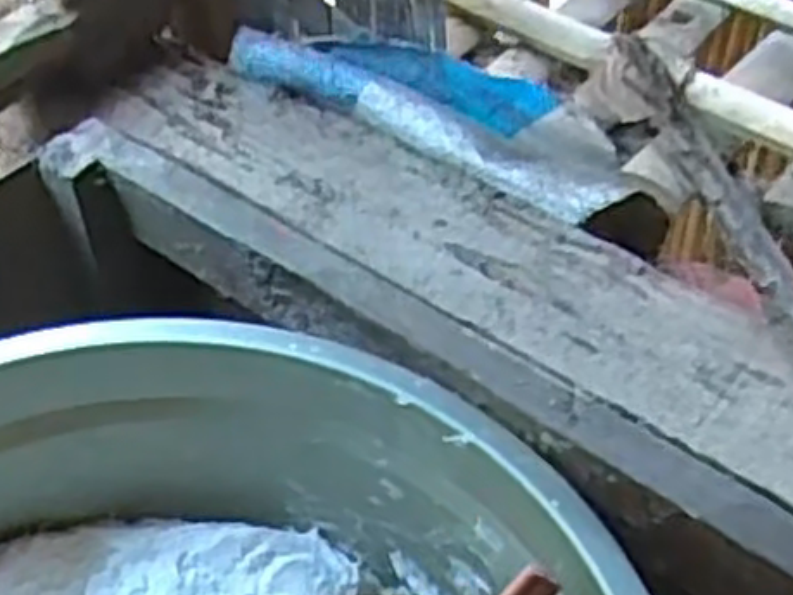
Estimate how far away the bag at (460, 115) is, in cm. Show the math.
Edges: (244, 27), (626, 200)
Physical size ~ 25.4 cm
Size in the image = sqrt((626 - 244)**2 + (200 - 27)**2) = 419 px
Focal length ~ 1180 px
Distance from the camera = focal length * physical size / size in the image = 1180 * 25.4 / 419 = 71.5 cm
